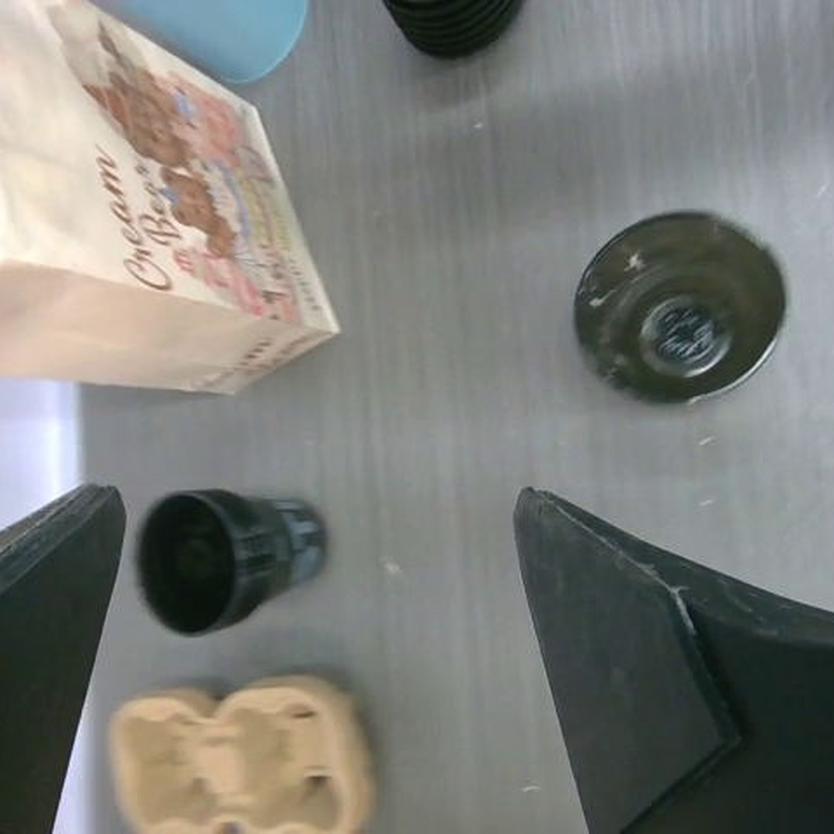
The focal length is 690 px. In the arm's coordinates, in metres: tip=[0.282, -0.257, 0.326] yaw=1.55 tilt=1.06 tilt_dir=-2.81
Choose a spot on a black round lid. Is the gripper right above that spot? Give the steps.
Black round lid: at (681, 299)
Where the gripper would land: (592, 483)
Gap right in the picture ~ 0.054 m
Gap up in the picture ~ 0.105 m
Picture right, in the arm's axes = (cos(yaw), sin(yaw)) = (cos(1.55), sin(1.55)) = (0.021, 1.000)
Picture up, in the arm's axes = (-sin(yaw), cos(yaw)) = (-1.000, 0.021)
Move = gap right * picture right + gap up * picture up = 0.054 * (0.021, 1.000) + 0.105 * (-1.000, 0.021) = (-0.104, 0.056) m
New position = tip + move = (0.282, -0.257) + (-0.104, 0.056) = (0.178, -0.201) m
Length of the move = sqrt((-0.104)**2 + 0.056**2) = 0.118 m
Lined up (within 0.02 m)? 0.118 >= 0.02, so no
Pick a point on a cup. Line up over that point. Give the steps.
Cup: at (218, 556)
Where the gripper would land: (592, 483)
Gap right in the picture ~ -0.239 m
Gap up in the picture ~ -0.051 m
Picture right, in the arm's axes = (cos(yaw), sin(yaw)) = (cos(1.55), sin(1.55)) = (0.021, 1.000)
Picture up, in the arm's axes = (-sin(yaw), cos(yaw)) = (-1.000, 0.021)
Move = gap right * picture right + gap up * picture up = -0.239 * (0.021, 1.000) + (-0.051) * (-1.000, 0.021) = (0.046, -0.240) m
New position = tip + move = (0.282, -0.257) + (0.046, -0.240) = (0.328, -0.497) m
Length of the move = sqrt(0.046**2 + (-0.240)**2) = 0.244 m
Lined up before moving (within 0.02 m)? 0.244 >= 0.02, so no
